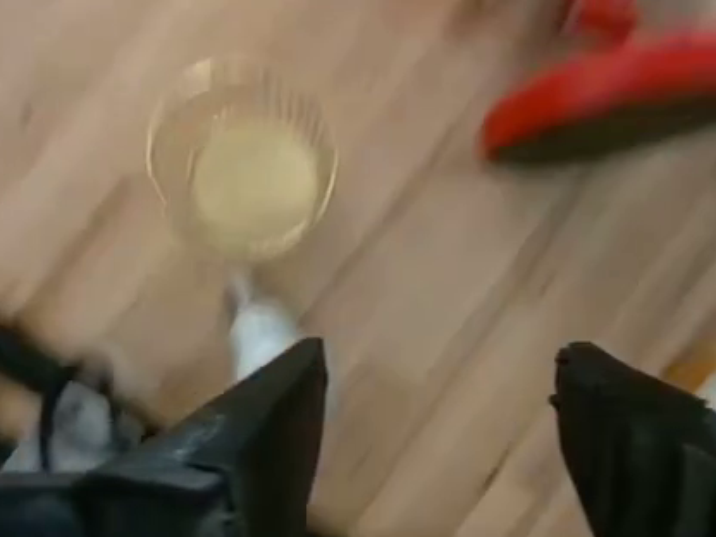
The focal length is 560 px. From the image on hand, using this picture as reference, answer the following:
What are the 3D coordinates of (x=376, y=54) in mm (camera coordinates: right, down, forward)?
(12, -132, 343)

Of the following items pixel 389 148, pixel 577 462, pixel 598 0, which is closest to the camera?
pixel 577 462

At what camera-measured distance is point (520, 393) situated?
37.3 centimetres

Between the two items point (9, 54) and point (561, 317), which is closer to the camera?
point (9, 54)

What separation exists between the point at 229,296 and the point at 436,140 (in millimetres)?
161

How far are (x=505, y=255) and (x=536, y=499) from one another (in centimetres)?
17.3

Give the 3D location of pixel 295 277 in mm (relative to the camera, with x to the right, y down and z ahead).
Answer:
(-38, 6, 347)

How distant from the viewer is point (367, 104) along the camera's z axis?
0.345 meters

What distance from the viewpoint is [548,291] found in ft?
1.213

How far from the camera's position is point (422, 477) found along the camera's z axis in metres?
0.368

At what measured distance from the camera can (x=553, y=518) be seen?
1.258 ft

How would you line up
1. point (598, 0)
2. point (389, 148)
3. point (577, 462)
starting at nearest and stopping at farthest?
point (577, 462) < point (598, 0) < point (389, 148)

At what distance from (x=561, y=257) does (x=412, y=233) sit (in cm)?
10.5

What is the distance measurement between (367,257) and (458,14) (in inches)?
6.45

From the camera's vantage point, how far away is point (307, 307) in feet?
1.147

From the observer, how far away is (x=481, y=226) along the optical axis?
0.360 metres

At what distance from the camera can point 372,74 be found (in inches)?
13.53

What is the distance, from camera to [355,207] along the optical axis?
1.144 ft

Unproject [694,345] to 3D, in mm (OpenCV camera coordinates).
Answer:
(245, 56, 388)

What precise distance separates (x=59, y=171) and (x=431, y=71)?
0.744 feet

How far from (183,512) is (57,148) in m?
0.327

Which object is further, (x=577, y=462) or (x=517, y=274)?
(x=517, y=274)
